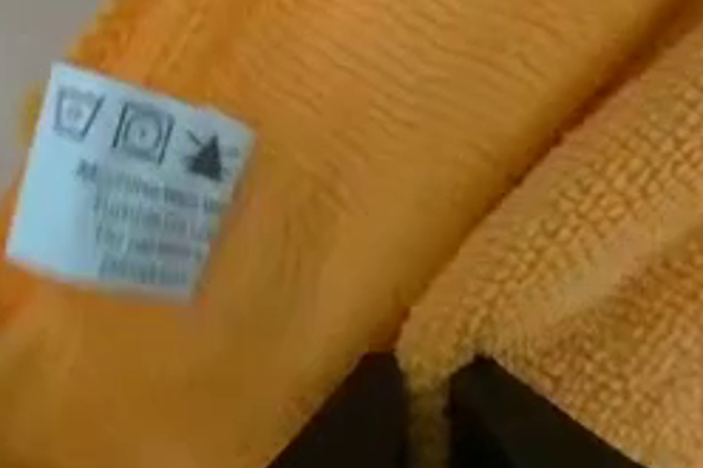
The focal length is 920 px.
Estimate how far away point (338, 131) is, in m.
0.12
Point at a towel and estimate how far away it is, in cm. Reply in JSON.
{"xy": [678, 279], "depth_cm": 11.8}
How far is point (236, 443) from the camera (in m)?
0.12
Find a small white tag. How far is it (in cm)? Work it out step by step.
Position in the image: (137, 157)
Endpoints: (30, 160), (219, 221)
Size in the image = √((219 - 30)² + (221 - 160)²) = 199 px
Real size ≈ 2.5 cm
Distance = focal length × real size / size in the image = 920 × 2.5 / 199 = 11.6 cm
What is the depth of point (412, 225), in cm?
12.0
